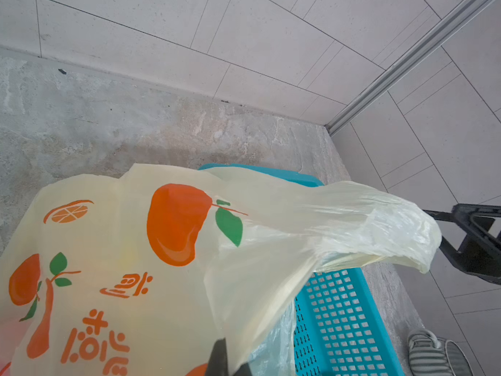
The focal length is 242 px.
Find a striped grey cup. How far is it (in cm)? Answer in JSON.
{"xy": [441, 365], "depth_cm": 48.1}
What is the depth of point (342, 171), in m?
0.71
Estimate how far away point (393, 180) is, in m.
0.72
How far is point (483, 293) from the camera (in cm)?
57.0
